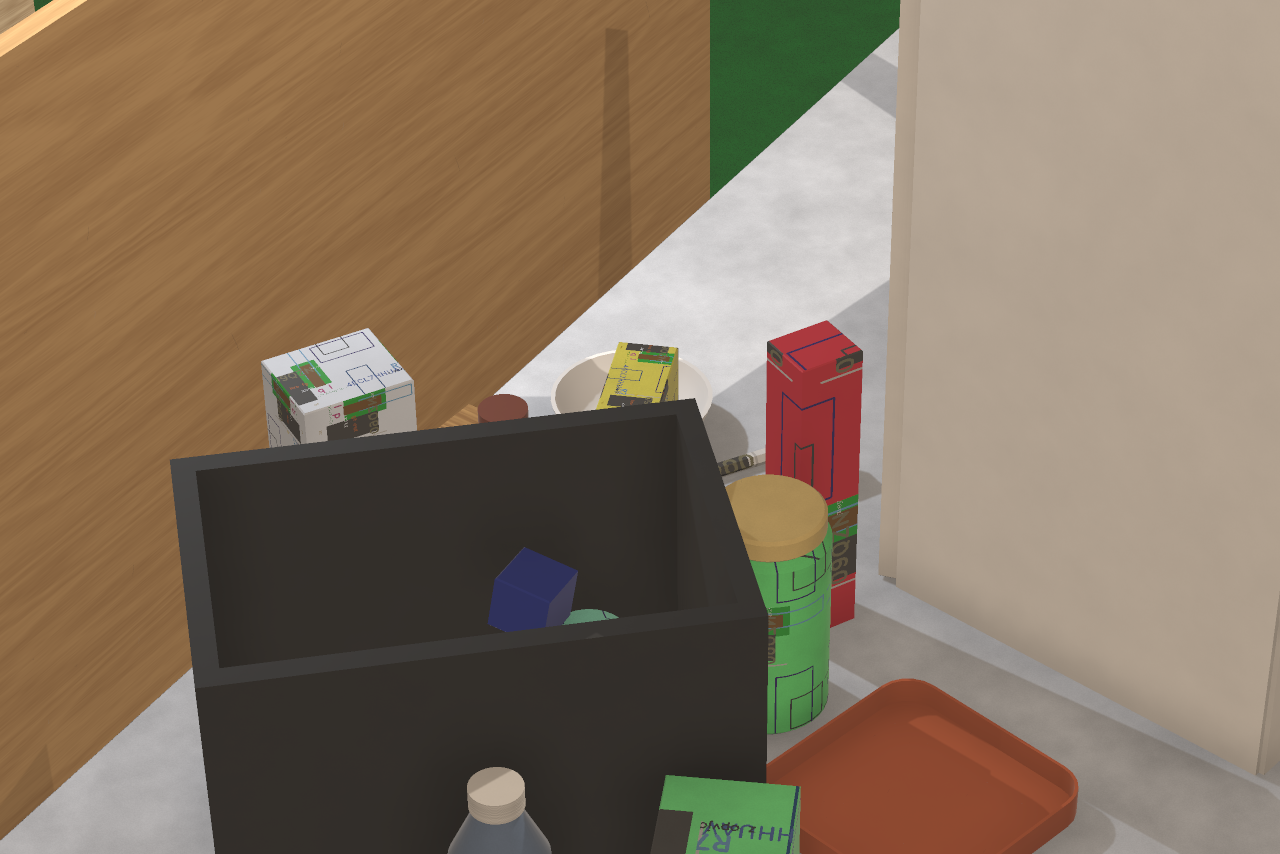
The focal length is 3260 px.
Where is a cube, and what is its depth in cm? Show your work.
Location: (532, 593)
Edges: (494, 585), (572, 599)
Size in pixels = √((572 - 494)² + (599 - 585)²) = 79 px
True size ≈ 4.6 cm
Distance = focal length × true size / size in pixels = 3260 × 4.6 / 79 = 189.8 cm
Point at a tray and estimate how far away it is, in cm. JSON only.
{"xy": [923, 780], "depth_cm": 192.4}
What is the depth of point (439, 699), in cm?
170.1
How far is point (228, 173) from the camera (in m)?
2.434
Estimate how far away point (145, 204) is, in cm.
235.4
